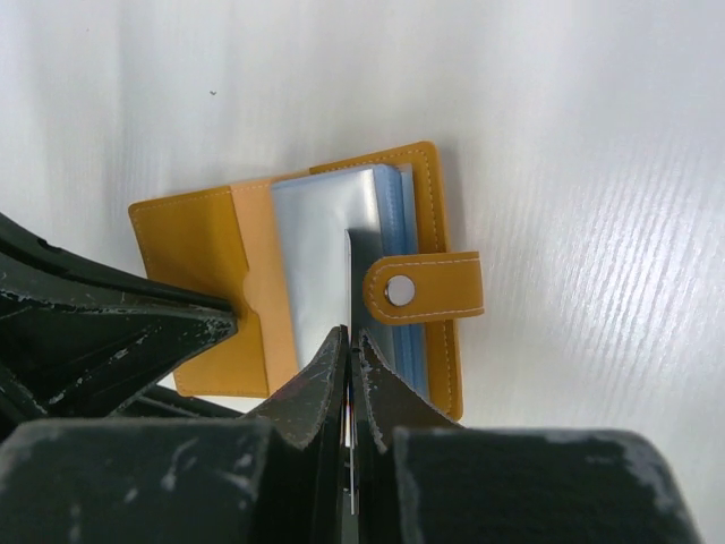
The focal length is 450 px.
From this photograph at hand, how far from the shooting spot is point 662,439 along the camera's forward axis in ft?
0.550

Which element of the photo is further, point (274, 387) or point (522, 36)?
point (274, 387)

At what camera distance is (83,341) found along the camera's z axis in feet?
0.545

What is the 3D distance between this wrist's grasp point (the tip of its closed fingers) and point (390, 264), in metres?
0.029

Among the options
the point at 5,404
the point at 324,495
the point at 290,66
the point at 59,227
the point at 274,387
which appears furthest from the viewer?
the point at 59,227

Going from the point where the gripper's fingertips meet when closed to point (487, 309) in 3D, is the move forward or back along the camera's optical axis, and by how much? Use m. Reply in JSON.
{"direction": "forward", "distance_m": 0.032}

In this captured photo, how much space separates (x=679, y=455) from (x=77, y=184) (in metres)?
0.310

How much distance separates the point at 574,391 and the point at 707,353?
4.7 centimetres

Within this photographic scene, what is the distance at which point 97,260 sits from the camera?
0.246m

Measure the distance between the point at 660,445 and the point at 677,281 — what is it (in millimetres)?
64

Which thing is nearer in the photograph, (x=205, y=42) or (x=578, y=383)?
(x=578, y=383)

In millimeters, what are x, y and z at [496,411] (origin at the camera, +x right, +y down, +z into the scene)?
(57, 58, 187)

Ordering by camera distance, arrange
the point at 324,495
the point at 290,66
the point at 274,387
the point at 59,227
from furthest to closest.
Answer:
the point at 59,227
the point at 274,387
the point at 290,66
the point at 324,495

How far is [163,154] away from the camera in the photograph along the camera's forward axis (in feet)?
0.722

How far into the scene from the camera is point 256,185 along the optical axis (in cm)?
19.9

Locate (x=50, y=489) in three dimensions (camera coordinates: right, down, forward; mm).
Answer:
(-22, 15, 30)

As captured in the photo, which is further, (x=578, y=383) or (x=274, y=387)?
(x=274, y=387)

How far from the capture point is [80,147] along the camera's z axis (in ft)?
0.776

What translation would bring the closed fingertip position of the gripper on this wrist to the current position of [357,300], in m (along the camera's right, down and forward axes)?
(0.002, -0.011, 0.021)

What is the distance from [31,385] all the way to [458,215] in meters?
0.170

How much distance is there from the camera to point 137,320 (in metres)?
0.177

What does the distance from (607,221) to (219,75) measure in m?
0.177

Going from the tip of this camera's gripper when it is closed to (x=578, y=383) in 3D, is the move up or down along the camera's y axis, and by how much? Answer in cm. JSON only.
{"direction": "down", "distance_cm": 2.3}

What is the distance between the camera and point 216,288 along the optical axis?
0.702 feet

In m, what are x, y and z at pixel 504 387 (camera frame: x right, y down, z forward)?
(0.059, 0.046, 0.184)

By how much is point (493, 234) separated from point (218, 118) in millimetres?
136

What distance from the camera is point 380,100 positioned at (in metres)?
0.182
